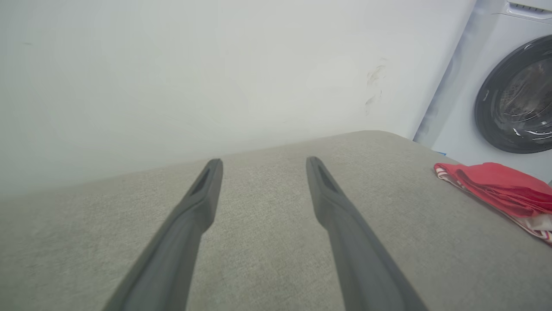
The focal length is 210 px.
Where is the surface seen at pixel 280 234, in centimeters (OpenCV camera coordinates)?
(0.6, 9.0, 21.9)

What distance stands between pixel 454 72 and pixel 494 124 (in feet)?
0.931

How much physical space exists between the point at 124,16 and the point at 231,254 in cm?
39.6

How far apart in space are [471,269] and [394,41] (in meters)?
0.690

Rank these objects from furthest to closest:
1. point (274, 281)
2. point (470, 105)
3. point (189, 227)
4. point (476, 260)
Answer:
point (470, 105) > point (476, 260) > point (274, 281) > point (189, 227)

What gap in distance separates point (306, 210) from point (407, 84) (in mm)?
819

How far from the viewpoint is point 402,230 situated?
0.793ft

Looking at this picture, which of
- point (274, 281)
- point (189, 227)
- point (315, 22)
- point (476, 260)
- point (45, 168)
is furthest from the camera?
point (315, 22)

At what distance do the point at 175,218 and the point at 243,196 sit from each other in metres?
0.203

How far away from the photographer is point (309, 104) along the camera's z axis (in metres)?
0.615

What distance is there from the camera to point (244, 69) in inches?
18.48

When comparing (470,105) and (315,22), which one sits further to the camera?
(470,105)

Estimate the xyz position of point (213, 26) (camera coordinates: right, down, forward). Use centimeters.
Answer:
(-11.9, -23.3, 40.1)

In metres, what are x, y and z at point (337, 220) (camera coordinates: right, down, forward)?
(0.022, 0.025, 0.074)

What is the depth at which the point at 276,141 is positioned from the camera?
614 millimetres

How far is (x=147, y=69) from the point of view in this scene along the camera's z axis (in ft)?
1.241

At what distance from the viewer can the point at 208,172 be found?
8.9cm

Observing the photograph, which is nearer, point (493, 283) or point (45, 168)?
point (493, 283)

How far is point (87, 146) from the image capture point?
38.2cm

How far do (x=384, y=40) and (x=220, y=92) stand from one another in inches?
21.48

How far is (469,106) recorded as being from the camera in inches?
34.97

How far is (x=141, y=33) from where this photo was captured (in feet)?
1.149

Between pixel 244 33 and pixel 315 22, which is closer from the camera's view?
pixel 244 33
